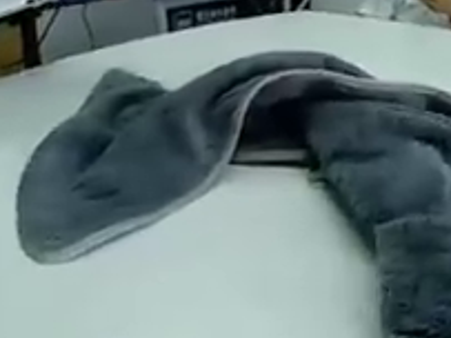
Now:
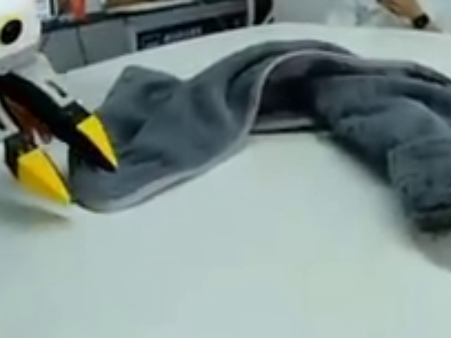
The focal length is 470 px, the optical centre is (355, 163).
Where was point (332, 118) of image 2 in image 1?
[323, 158]
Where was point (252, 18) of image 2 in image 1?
[288, 0]
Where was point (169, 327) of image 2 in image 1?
out of view
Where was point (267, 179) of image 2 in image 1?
[233, 234]
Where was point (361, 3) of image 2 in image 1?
out of view
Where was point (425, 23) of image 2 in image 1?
out of view
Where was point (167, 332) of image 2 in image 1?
out of view
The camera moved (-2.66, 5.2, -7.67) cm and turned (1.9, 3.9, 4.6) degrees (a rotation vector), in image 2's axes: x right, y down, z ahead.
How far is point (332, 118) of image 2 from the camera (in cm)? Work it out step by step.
Match in image 1: (323, 158)
Lens distortion: small
With the camera's turn undone = (323, 158) rotated by (-1.9, -3.9, -4.6) degrees = (291, 177)
Parallax in y = 177 - 118 = 59 px
Pixels from centre = 177 - 163 = 14 px
Depth = (focal length * move down - pixels from centre * move ahead) / parallax = (470 * 5.2 - 14 * (-7.67)) / 59 = (2444 - (-107.38)) / 59 = 2551.38 / 59 = 43.2 cm
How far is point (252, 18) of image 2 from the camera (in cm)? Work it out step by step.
Match in image 1: (288, 0)
Lens distortion: too large to triangulate
Depth by eye: about 275.4 cm
